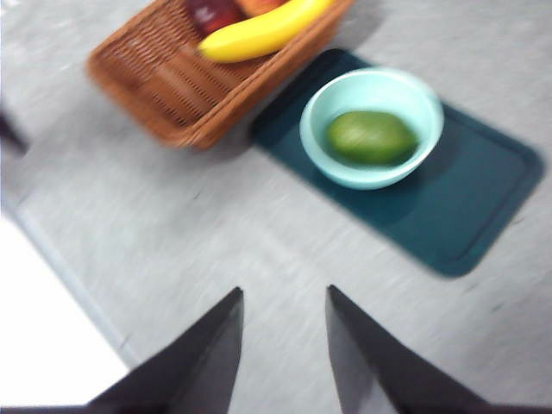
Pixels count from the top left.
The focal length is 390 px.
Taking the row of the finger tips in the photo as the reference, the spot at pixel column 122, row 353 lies below it.
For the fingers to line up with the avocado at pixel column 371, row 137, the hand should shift 7.9 centimetres right.
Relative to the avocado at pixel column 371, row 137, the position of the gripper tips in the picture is lower.
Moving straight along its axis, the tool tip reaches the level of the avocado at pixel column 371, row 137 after 24.6 centimetres.
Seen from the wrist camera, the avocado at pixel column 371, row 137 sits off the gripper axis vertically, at 0.3 centimetres up.
